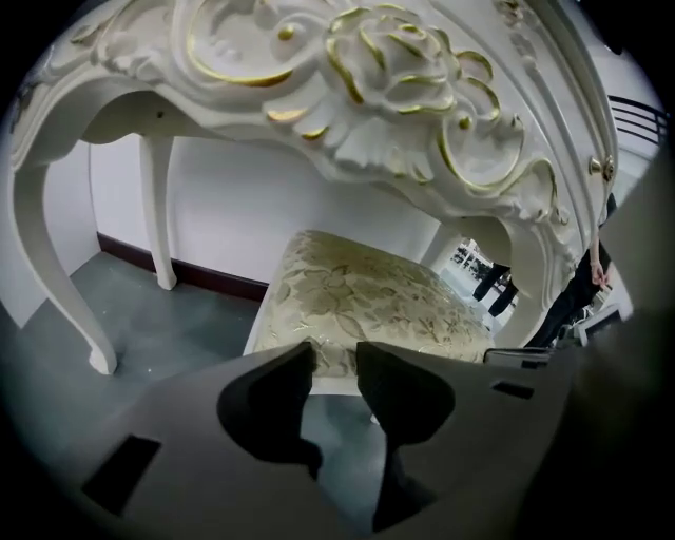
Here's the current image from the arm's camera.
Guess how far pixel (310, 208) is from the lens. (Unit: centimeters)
45.0 centimeters.

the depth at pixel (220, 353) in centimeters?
36.0 centimeters.

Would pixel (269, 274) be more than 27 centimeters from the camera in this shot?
Yep.

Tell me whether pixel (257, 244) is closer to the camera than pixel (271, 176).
Nope.

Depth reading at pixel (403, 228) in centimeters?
52.0 centimeters.

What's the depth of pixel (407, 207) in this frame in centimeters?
48.0 centimeters.

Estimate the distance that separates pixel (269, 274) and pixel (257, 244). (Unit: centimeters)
12.6 centimeters.

